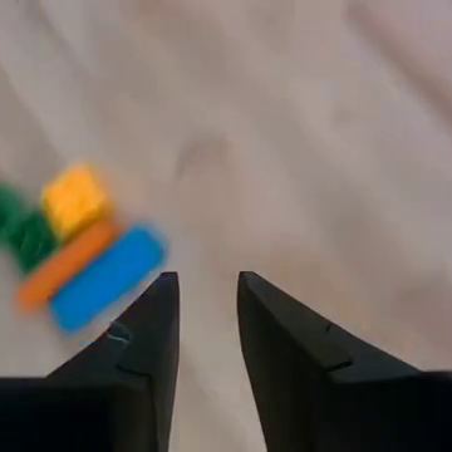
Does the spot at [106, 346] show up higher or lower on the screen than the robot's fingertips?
Lower
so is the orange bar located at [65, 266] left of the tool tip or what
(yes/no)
Yes
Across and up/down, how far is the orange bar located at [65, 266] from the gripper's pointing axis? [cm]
7.5 cm to the left and 5.0 cm down
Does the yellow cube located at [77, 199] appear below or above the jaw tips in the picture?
Above
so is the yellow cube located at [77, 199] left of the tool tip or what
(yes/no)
Yes
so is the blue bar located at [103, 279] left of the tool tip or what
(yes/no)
Yes
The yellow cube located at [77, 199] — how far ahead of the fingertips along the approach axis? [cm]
13.0 cm
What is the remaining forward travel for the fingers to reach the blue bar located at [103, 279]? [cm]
11.3 cm
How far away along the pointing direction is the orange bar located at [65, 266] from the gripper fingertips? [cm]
11.5 cm
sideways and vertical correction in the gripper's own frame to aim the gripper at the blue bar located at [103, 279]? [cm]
5.3 cm to the left and 5.7 cm down
